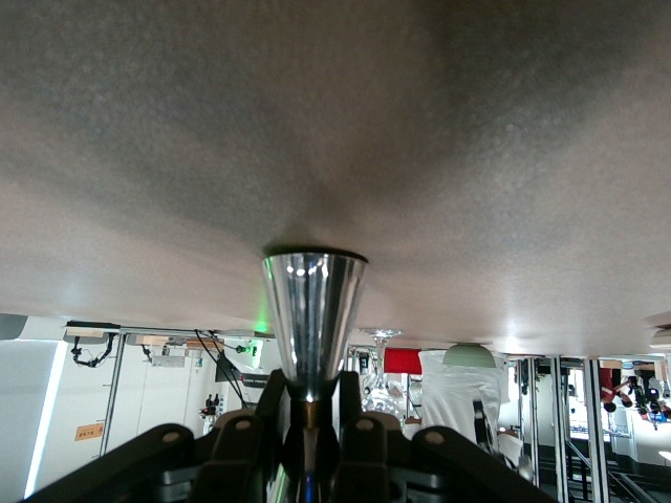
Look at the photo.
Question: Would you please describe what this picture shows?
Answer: An upside-down view from a gripper shows its black fingers around a shiny metal cone-shaped cup against a pale surface, with a stemmed glass, a pale green rounded object and a bright room with metal frames in the background.

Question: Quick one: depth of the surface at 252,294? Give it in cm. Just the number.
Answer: 27.3

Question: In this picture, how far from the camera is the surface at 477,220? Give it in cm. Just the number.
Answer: 10.0

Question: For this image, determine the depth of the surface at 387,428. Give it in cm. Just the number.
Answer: 12.4

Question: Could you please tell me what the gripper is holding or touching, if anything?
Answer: A shiny metal cone-shaped cup

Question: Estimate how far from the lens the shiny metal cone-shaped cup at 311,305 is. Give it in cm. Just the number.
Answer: 13.4

